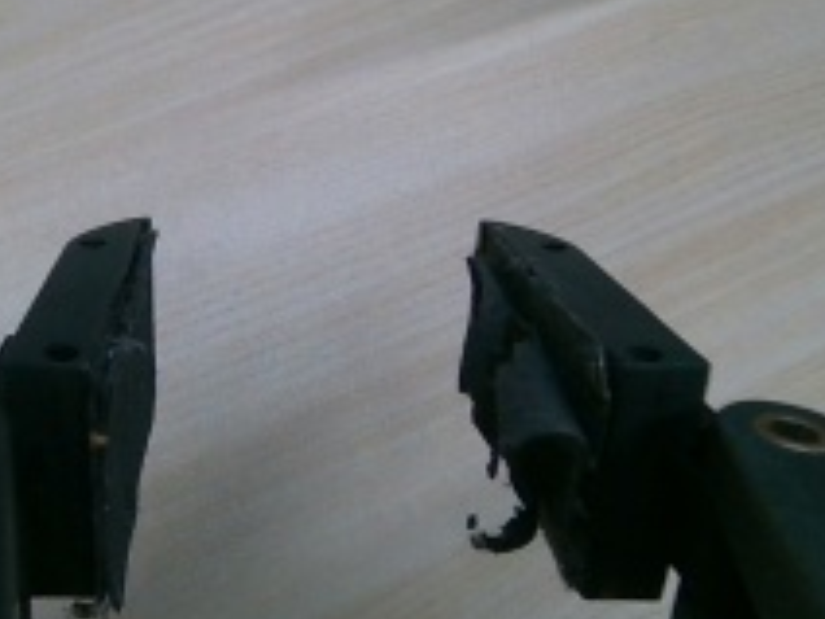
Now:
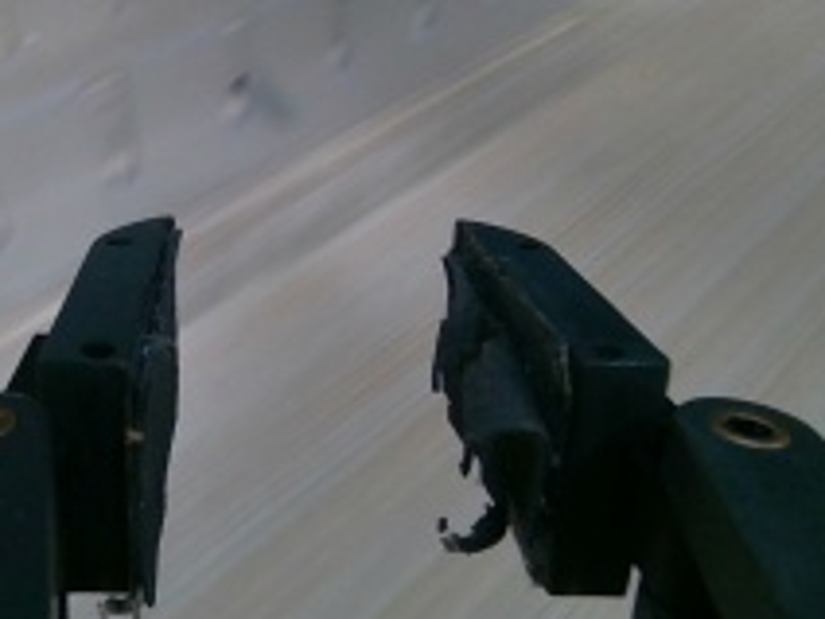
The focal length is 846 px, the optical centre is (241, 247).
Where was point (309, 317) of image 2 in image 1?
[811, 2]
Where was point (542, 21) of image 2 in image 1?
out of view
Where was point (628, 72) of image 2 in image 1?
out of view
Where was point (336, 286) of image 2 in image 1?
out of view
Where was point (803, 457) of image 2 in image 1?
on the gripper
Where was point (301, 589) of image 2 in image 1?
[819, 256]
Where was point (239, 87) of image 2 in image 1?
out of view
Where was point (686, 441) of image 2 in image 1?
on the gripper
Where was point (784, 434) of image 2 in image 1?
on the gripper
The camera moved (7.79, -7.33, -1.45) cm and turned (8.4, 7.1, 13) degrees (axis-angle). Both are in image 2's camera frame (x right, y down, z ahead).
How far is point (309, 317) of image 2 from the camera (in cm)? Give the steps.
Same point in image 1: (811, 2)
Lens distortion: small
Corrected for the turn = (811, 2) rotated by (-8.4, -7.1, -13) degrees = (605, 45)
Disparity in x = 605 − 309 = 296 px
Pixels from centre = 605 − 241 = 364 px
Depth = (focal length × move right − pixels from centre × move ahead) / disparity = (846 × 7.79 − 364 × (-1.45)) / 296 = (6590.34 − (-527.8)) / 296 = 7118.14 / 296 = 24.0 cm
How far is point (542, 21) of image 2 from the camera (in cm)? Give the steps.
Same point in image 1: out of view, so can't triangulate
Depth by eye ≈ 32.9 cm
